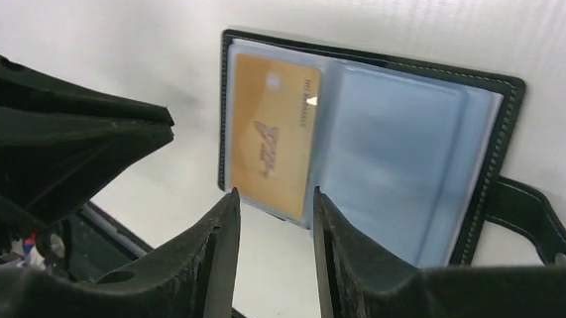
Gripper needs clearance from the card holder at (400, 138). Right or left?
left
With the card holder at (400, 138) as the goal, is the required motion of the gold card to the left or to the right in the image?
right
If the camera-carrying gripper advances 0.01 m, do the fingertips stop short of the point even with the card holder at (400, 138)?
Yes.
